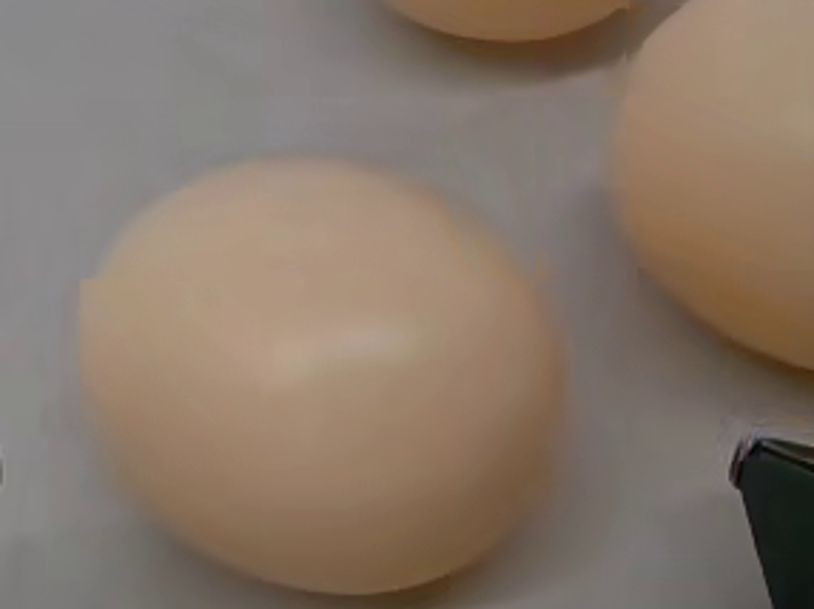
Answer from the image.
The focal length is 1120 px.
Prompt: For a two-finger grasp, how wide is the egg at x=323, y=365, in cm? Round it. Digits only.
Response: 4

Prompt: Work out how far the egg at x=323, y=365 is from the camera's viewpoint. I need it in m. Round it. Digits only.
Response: 0.09

